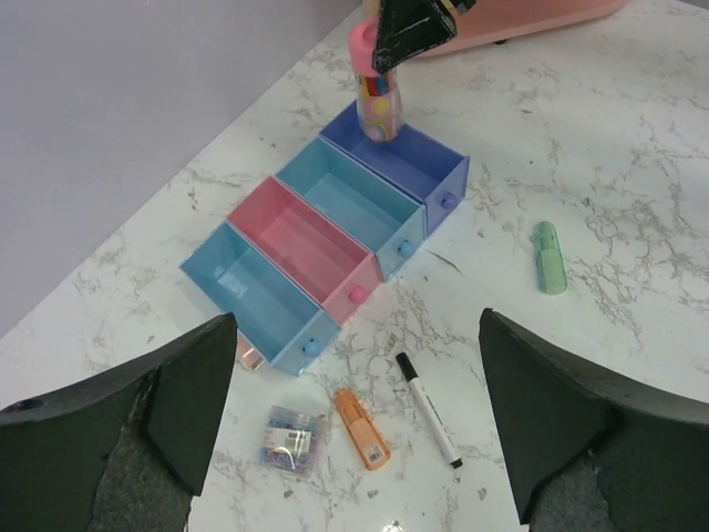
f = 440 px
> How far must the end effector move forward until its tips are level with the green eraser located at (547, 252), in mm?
233
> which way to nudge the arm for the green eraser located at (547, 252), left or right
right
